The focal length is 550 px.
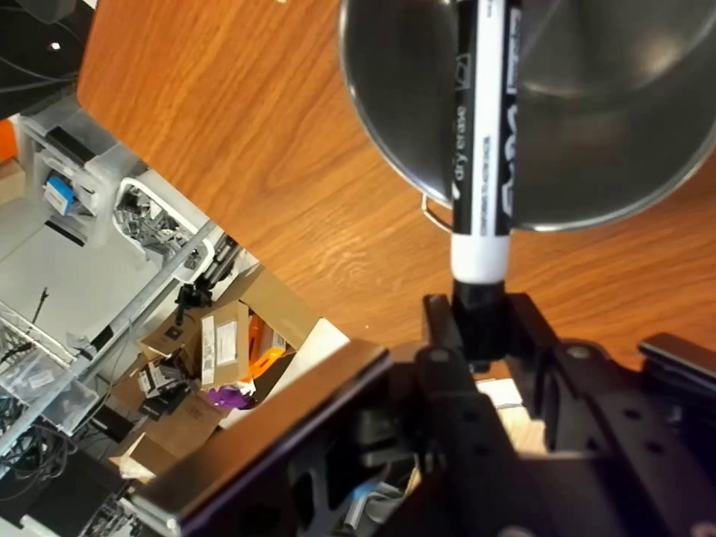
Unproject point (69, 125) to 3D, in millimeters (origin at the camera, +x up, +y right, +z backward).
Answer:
(342, -686, -1355)

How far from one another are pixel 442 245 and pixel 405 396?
0.588 feet

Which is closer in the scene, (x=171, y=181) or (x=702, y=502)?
(x=702, y=502)

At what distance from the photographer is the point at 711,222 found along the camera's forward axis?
19.9 cm

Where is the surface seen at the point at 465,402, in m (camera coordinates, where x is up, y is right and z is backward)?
(-0.026, 0.021, -0.105)

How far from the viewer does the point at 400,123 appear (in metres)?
0.172

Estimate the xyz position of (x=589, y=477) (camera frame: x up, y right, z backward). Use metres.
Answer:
(-0.035, 0.039, -0.089)

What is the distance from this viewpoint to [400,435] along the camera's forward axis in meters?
0.112

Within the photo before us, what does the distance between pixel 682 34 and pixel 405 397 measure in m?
0.133

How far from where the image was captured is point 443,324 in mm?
147

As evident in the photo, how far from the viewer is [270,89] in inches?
10.51

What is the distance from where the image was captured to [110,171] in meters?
1.354

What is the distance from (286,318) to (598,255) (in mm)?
1271

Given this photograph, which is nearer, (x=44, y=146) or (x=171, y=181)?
(x=171, y=181)

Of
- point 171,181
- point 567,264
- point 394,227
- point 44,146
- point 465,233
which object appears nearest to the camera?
point 465,233

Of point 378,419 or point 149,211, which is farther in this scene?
point 149,211

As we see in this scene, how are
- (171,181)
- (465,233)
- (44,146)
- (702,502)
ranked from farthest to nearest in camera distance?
(44,146) → (171,181) → (465,233) → (702,502)

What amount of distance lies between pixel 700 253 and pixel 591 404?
0.149 metres

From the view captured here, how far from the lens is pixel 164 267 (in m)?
1.390

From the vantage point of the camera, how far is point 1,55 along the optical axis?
1226 mm

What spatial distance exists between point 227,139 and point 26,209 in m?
1.606

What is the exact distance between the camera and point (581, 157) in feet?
0.554

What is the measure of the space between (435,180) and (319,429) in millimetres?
98
